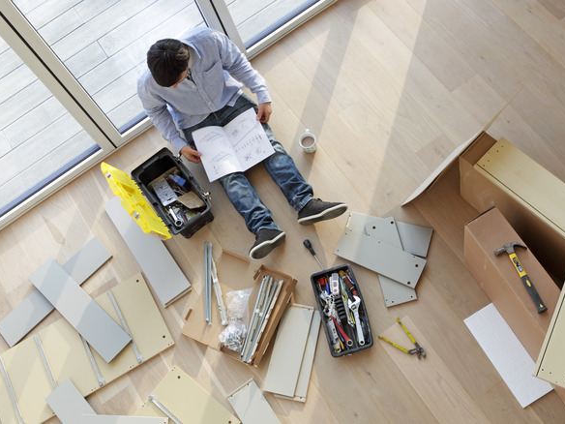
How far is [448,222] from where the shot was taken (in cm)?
237

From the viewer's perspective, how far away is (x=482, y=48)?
2646mm

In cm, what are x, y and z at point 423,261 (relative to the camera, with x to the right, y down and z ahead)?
(61, 22, 230)

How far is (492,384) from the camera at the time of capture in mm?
2103

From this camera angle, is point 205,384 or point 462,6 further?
point 462,6

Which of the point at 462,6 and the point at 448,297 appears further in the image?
the point at 462,6

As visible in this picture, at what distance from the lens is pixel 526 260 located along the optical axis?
75.2 inches

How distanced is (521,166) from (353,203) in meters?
0.76

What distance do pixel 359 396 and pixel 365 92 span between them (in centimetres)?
146

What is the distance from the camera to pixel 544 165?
2379 mm

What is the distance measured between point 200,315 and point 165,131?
0.86m

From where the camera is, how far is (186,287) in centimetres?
245

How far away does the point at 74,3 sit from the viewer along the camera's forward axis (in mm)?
2293

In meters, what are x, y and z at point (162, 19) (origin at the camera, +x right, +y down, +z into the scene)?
(-0.58, -0.93, 2.54)

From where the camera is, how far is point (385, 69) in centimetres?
270

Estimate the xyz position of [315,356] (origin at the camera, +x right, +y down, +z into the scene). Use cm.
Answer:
(14, 62, 227)

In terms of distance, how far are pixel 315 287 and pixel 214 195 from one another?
71cm

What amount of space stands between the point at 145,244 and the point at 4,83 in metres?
0.95

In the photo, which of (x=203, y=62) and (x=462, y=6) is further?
(x=462, y=6)

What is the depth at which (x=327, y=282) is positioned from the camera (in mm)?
2313

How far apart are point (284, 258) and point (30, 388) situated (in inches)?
51.0
